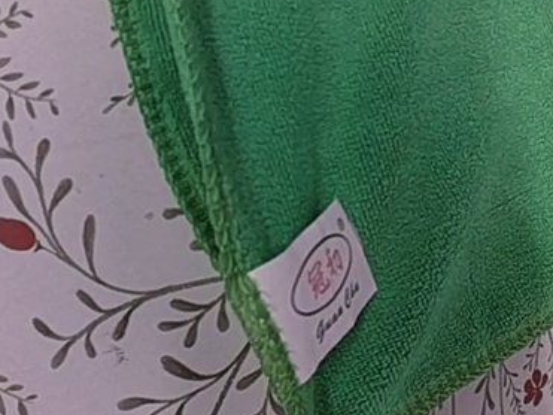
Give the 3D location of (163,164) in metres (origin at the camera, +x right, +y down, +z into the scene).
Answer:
(-0.027, -0.010, 0.118)

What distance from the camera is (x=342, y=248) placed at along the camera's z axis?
0.116 metres

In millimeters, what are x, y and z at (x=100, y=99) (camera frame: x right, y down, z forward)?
(-42, -25, 114)

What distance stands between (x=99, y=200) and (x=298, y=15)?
0.214 feet

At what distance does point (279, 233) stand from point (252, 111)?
1.12 inches

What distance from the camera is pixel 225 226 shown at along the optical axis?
0.372 feet

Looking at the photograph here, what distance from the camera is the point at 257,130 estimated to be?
11.5 centimetres

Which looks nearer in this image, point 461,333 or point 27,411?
point 27,411

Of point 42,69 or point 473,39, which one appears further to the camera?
point 473,39

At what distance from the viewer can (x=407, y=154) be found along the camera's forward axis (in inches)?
5.12

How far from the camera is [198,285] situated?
0.406 feet

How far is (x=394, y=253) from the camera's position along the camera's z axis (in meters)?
0.128

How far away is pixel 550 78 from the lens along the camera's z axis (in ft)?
0.491

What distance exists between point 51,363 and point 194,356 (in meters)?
0.036

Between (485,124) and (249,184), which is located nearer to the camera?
(249,184)

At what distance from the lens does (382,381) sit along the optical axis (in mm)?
129

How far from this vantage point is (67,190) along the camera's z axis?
112 millimetres

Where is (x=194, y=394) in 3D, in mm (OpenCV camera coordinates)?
(-21, 48, 124)

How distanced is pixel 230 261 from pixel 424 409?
0.238 ft

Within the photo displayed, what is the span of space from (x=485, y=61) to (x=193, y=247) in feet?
0.328
